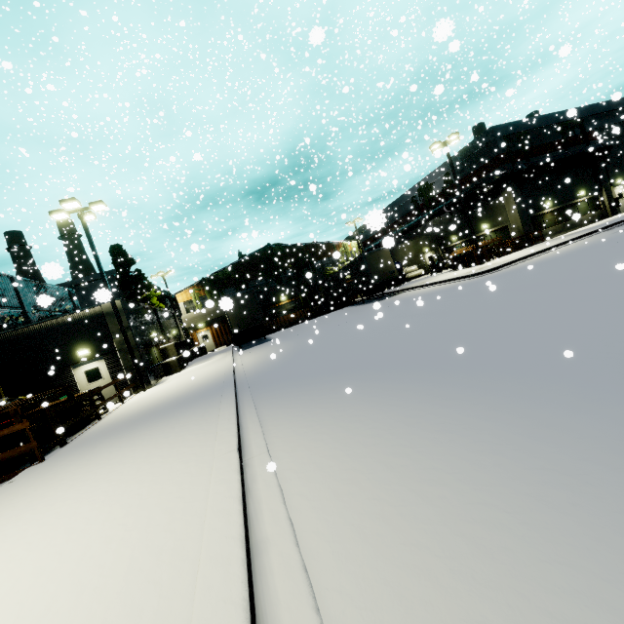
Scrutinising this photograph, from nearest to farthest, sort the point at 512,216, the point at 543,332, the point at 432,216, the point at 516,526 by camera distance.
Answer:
1. the point at 516,526
2. the point at 543,332
3. the point at 512,216
4. the point at 432,216

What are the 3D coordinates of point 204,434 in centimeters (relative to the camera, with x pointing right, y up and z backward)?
(-199, -226, -577)

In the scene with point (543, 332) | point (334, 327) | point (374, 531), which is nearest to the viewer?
point (374, 531)

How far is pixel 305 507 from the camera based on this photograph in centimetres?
317

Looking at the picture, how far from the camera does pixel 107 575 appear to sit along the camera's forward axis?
2732mm

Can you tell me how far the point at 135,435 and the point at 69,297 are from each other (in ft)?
95.9

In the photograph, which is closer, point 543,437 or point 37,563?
point 543,437

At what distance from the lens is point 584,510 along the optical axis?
2.17 metres

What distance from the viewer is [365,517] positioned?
9.10 ft

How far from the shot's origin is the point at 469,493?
263 cm

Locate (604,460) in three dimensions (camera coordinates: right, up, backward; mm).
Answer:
(2362, -1199, -2516)

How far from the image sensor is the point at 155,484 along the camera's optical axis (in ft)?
14.2

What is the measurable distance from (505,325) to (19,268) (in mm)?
68323

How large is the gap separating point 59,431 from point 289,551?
9.16 meters

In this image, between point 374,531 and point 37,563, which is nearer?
point 374,531

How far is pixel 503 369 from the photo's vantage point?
16.0 ft

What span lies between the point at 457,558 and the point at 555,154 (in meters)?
38.3

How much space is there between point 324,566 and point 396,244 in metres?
47.4

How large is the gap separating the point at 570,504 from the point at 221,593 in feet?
8.27

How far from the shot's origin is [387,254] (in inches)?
1048

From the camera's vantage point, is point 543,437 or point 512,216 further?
point 512,216

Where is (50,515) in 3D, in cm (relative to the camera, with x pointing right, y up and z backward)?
(-374, -290, -446)

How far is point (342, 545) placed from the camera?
2547 millimetres
